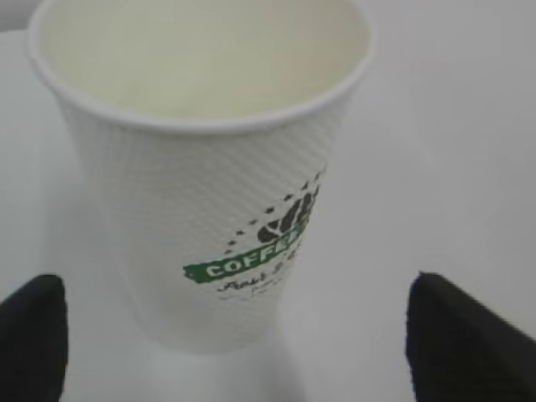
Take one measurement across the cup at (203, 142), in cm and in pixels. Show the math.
Real size ≈ 7.1 cm
Endpoints: (93, 189), (360, 76)
Size in pixels = sqrt((360 - 93)^2 + (189 - 76)^2) = 290 px
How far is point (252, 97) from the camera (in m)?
0.193
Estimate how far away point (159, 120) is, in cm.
11.0
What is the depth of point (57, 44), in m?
0.141
